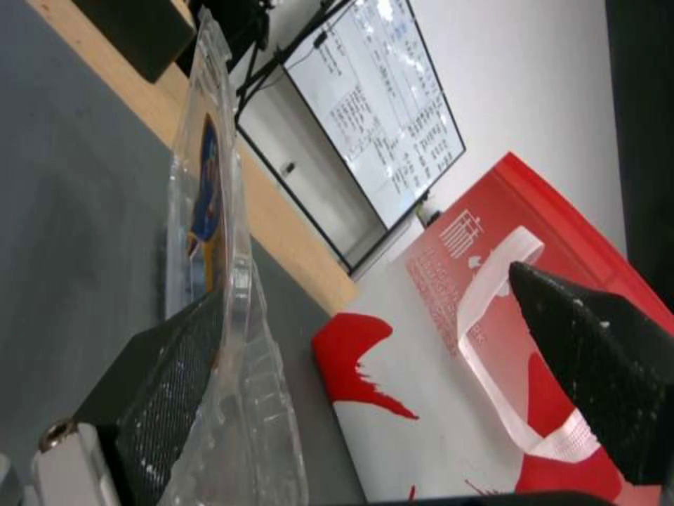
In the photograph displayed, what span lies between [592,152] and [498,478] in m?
3.74

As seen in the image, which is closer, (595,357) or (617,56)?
(595,357)

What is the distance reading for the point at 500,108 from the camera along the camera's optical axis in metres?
2.80

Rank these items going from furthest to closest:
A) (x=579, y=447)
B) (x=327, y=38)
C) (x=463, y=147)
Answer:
(x=463, y=147), (x=327, y=38), (x=579, y=447)

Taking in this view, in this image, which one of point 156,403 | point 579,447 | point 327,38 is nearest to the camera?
point 156,403

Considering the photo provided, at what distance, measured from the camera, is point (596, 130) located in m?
3.07

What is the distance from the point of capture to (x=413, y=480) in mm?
327

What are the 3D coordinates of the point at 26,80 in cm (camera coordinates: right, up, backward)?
(-22.9, 9.6, -25.0)

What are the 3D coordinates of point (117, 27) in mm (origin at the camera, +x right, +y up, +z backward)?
(-260, 202, -402)

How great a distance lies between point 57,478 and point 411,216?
311.9 cm

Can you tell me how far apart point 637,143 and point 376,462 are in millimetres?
3929

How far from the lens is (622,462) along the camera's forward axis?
0.251ft

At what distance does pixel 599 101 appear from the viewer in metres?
2.95

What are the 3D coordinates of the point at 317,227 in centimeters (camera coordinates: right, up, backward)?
(-16.7, 18.3, -306.7)

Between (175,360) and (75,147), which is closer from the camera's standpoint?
(175,360)

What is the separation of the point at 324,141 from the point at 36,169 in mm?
2623

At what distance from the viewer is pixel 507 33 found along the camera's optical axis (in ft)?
8.40

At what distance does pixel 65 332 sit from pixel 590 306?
9.22 inches

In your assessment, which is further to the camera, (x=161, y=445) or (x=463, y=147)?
(x=463, y=147)

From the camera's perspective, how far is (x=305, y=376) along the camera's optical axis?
0.39m

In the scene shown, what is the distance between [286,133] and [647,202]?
3505 mm

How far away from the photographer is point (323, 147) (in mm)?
2778

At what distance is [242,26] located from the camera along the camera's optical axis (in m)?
1.71
